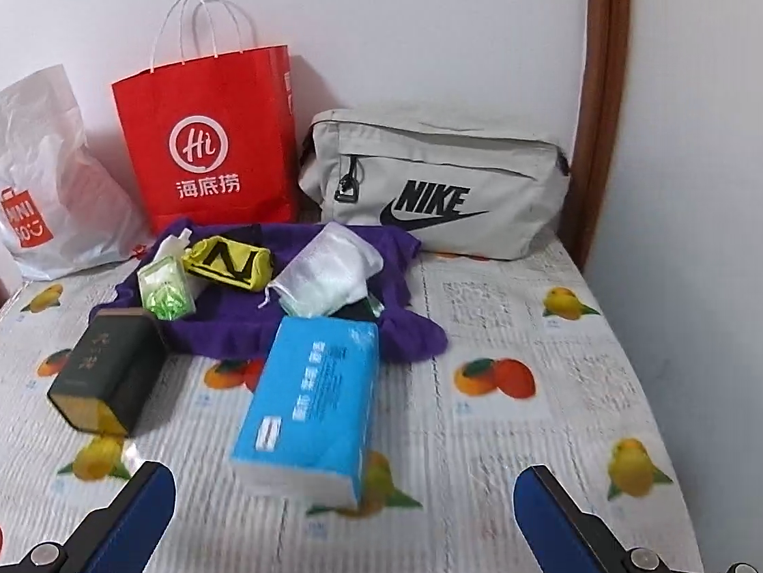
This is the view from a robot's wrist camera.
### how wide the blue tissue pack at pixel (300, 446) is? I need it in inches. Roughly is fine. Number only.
4

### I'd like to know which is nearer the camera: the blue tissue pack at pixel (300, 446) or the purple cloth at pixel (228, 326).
blue tissue pack

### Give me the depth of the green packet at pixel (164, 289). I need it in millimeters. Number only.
442

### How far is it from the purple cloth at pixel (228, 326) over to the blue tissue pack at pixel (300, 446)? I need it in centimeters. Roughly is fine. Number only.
17

